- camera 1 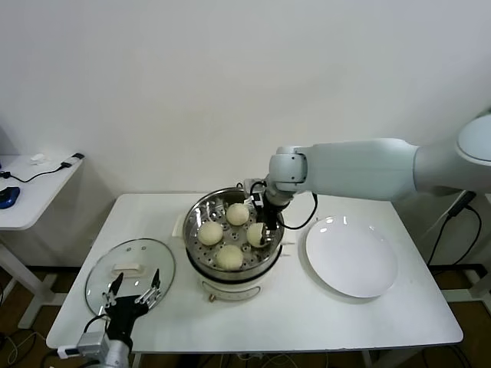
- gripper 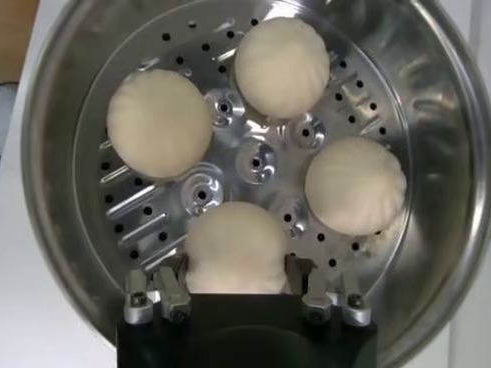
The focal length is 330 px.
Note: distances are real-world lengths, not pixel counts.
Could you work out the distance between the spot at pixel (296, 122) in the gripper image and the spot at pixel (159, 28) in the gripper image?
Roughly 0.13 m.
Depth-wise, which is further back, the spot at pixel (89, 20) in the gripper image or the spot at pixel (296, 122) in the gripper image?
The spot at pixel (296, 122) in the gripper image is farther.
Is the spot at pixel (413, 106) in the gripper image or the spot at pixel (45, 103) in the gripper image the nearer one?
The spot at pixel (45, 103) in the gripper image, by the look of it.
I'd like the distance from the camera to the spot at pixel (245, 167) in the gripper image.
It's roughly 0.27 m from the lens.
